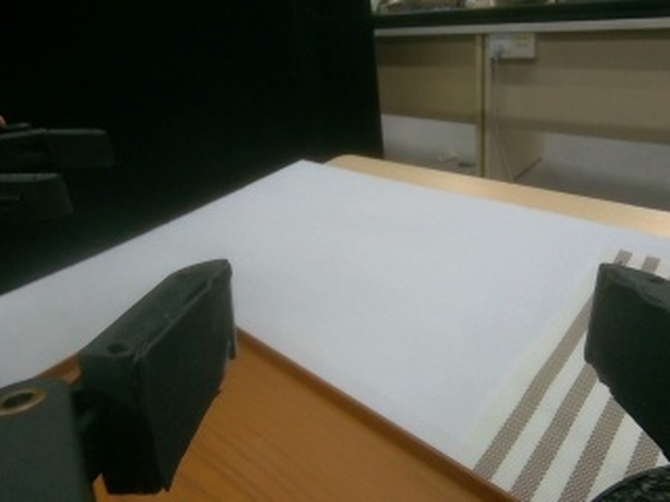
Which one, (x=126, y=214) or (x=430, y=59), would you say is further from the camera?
(x=430, y=59)

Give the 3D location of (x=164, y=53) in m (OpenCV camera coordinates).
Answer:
(-0.419, -0.489, 1.151)

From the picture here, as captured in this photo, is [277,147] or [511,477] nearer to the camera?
[511,477]

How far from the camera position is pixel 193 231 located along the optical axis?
581 mm

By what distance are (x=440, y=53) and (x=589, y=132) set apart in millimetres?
595

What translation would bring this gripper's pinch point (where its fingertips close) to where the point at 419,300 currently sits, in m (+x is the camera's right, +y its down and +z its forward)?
(0.059, 0.037, 0.289)

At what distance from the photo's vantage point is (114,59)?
108.1 cm

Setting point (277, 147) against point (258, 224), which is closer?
point (258, 224)

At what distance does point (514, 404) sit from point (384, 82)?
1.749 meters

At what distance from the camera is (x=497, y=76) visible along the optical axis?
157.2 centimetres

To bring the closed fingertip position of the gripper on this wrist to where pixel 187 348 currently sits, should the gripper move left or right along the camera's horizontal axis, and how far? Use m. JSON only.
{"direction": "left", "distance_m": 0.041}

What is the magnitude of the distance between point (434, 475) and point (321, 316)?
0.575 feet

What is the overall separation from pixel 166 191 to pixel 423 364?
1.062 meters

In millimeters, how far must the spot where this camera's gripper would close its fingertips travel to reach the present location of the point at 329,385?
224

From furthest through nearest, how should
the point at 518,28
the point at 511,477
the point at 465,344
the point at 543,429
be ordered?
the point at 518,28 > the point at 465,344 > the point at 543,429 > the point at 511,477

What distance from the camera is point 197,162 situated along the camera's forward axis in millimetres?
1281

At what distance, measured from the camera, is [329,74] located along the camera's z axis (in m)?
1.475

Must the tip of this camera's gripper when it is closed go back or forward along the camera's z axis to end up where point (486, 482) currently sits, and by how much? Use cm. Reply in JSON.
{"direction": "forward", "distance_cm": 12.7}

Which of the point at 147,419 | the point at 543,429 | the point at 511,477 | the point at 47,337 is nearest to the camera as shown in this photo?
the point at 147,419

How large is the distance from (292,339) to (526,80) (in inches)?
58.17

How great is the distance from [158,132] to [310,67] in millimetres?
547

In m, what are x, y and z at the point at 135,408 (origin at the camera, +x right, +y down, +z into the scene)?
(-0.027, 0.022, 0.064)

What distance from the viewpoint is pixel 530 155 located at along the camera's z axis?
188.6 centimetres

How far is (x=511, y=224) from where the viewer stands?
484 mm

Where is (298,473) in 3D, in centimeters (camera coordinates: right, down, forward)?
(-2.1, 13.3, 27.3)

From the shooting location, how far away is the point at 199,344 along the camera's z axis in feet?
0.261

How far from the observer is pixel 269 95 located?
54.06 inches
